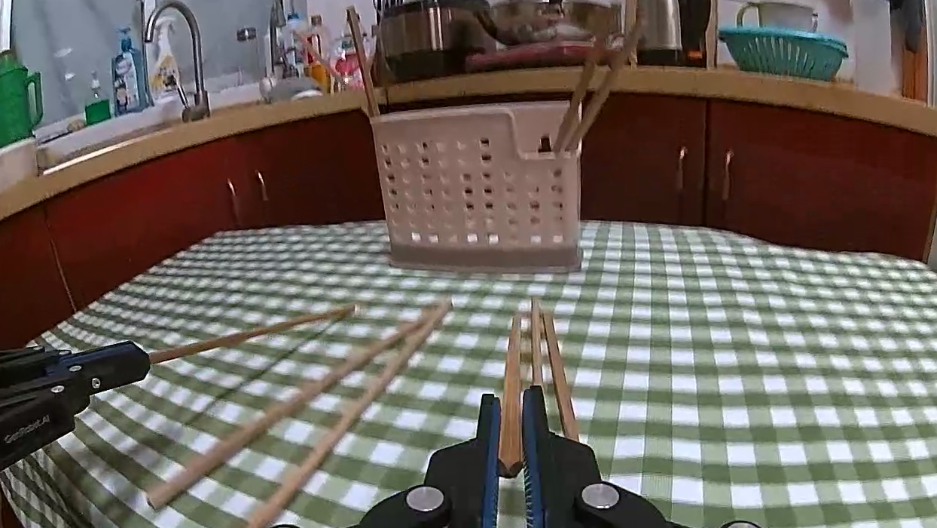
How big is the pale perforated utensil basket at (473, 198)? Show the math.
True size: about 14.3 cm
Opposite edges: (473, 106), (483, 270)
Size in pixels = sqrt((483 - 473)^2 + (270 - 106)^2) = 164 px
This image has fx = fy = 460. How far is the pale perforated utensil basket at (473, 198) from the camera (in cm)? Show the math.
Distance from the camera = focal length * true size / size in pixels = 460 * 14.3 / 164 = 40.1 cm
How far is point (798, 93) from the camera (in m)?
0.484
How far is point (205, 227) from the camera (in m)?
0.710
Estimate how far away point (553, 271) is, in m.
0.404
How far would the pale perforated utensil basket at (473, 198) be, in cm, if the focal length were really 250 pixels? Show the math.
Distance from the camera = focal length * true size / size in pixels = 250 * 14.3 / 164 = 21.8 cm
